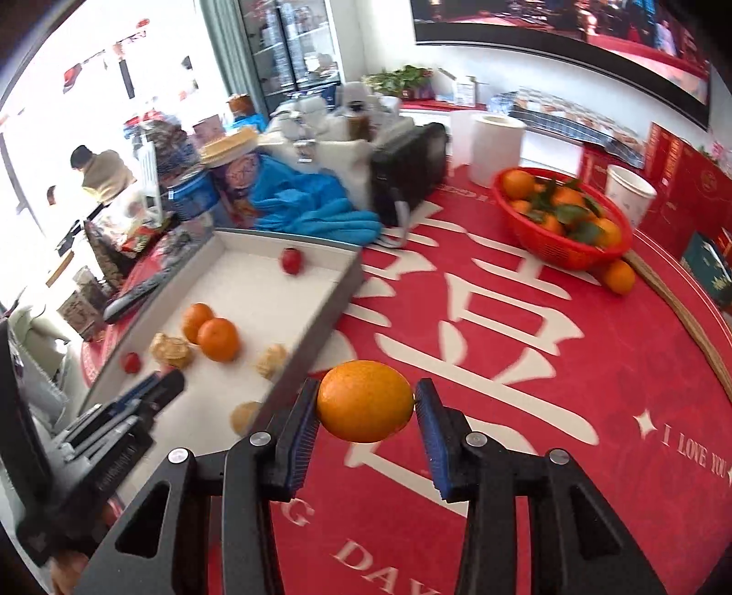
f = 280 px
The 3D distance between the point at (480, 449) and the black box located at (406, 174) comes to 26.7 cm.
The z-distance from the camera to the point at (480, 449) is 7.0 cm.
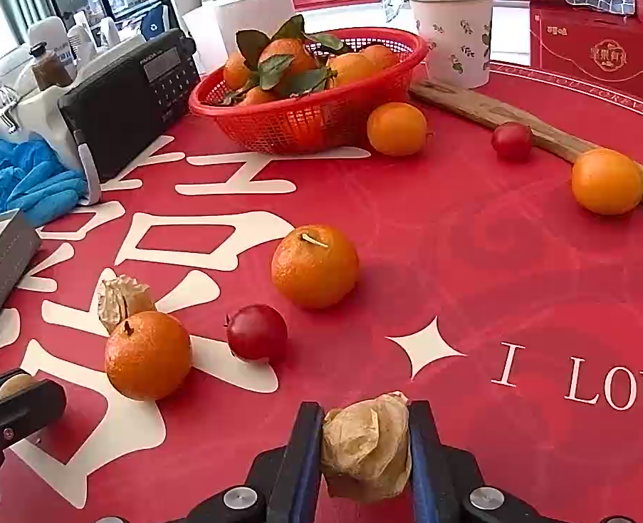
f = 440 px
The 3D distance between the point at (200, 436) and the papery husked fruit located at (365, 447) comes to 7.9 cm.
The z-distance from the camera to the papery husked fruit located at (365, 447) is 9.9 cm.
